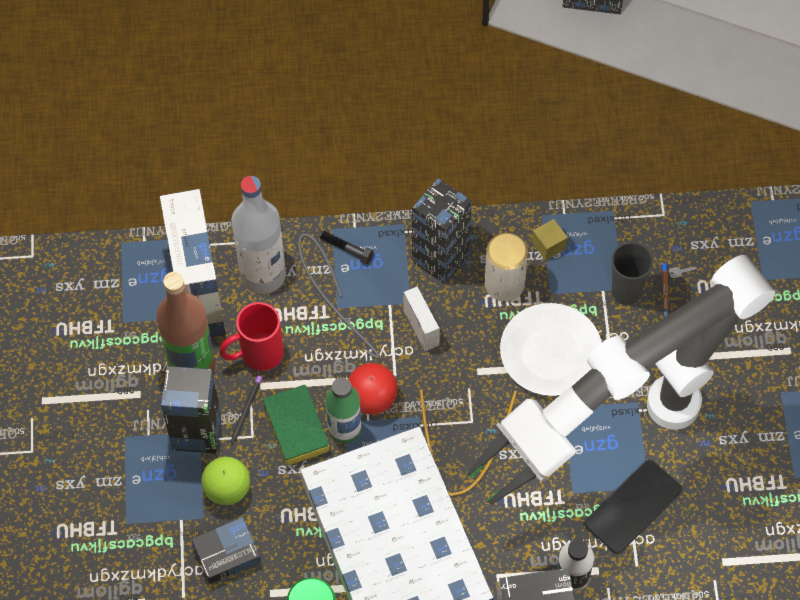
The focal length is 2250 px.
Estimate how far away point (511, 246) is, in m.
3.595
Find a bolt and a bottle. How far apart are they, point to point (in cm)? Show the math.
Bolt: at (348, 247), depth ≈ 371.2 cm
Bottle: at (258, 240), depth ≈ 352.9 cm
Offset in the image plane ≈ 13.7 cm
Depth offset = 371.2 - 352.9 = 18.3 cm
Straight-line distance = √(offset in the image plane² + depth offset²) = √(13.7² + 18.3²) = 22.9 cm
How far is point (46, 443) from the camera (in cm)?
358.1
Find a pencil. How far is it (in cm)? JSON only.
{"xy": [665, 289], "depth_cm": 368.6}
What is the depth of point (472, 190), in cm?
471.7
